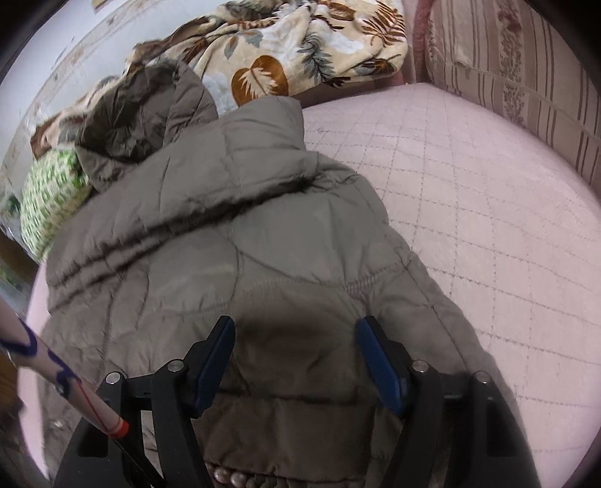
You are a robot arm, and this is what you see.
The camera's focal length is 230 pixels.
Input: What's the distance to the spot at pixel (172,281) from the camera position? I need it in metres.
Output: Roughly 0.164 metres from the viewpoint.
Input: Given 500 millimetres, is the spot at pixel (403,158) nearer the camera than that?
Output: Yes
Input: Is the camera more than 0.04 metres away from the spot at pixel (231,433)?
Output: Yes
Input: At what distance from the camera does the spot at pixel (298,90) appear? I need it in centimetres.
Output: It's about 34.9 centimetres away.
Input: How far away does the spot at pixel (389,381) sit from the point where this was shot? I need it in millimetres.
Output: Close to 69 millimetres.
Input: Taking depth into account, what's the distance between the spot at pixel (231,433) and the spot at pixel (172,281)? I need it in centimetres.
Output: Around 12.2 centimetres, point to point.
